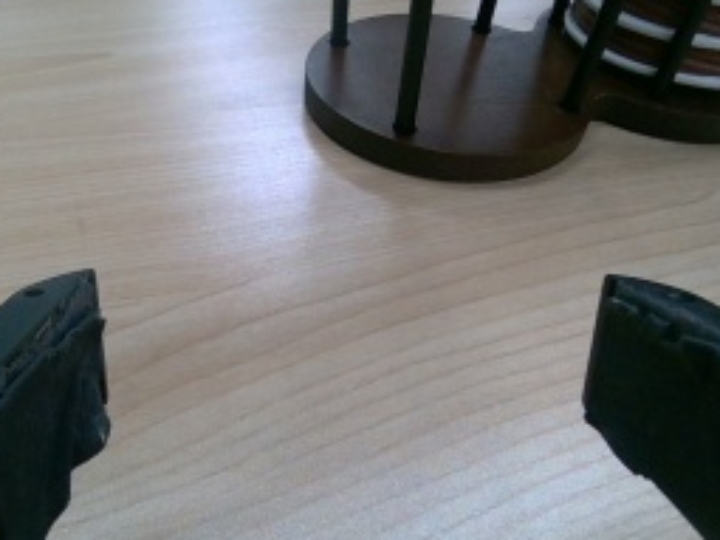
How much distance lies between the spot at (487, 193) and the spot at (436, 213), point to point, in metres? 0.022 m
Which of the spot at (385, 374) and the spot at (264, 103) is at the front, depth-wise? the spot at (385, 374)
From where this photo was taken, how far away is the spot at (453, 176), in metres? 0.211 m
What distance separates the spot at (673, 366) from the camera, in metres? 0.086 m
How far from the spot at (312, 165) is the spot at (673, 366), in metres? 0.147 m
Estimate how far from the lens the spot at (312, 165) is. Use metres. 0.212 m
I want to know how far the spot at (487, 193) is from the camera. Use metres. 0.211 m
